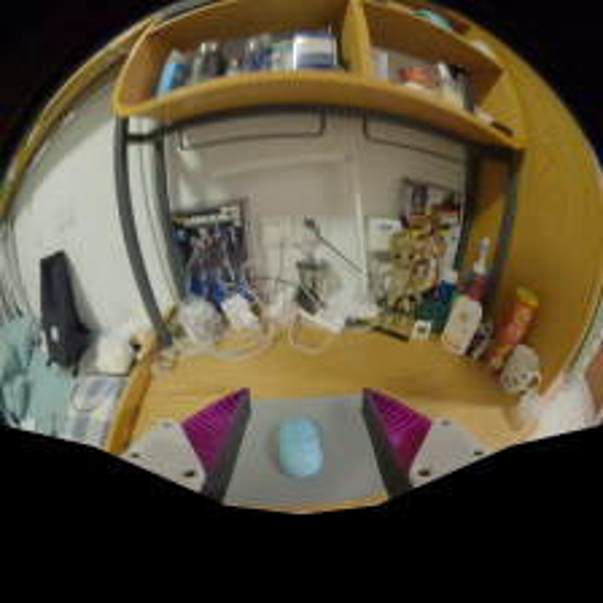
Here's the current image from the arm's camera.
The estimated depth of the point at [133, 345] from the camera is 61.9 cm.
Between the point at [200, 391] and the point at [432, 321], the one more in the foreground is the point at [200, 391].
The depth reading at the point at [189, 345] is 53.5 cm.
